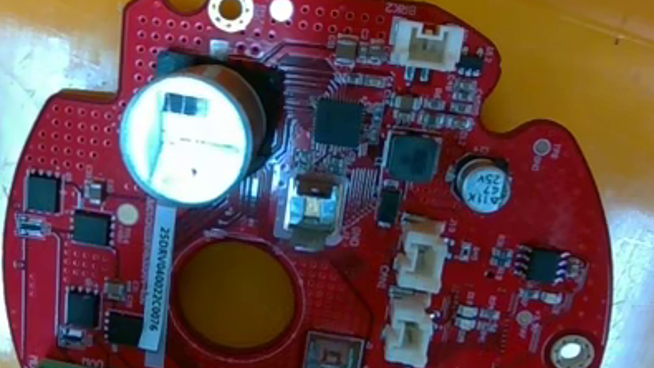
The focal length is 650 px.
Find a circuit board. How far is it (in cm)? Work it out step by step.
Location: (360, 148)
Endpoints: (12, 191), (607, 331)
Size in the image = √((607 - 12)² + (331 - 191)²) = 611 px
True size ≈ 9.0 cm
Distance = focal length × true size / size in the image = 650 × 9.0 / 611 = 9.6 cm
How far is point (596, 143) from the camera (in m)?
0.10
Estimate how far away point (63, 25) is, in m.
0.09
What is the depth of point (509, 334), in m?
0.09
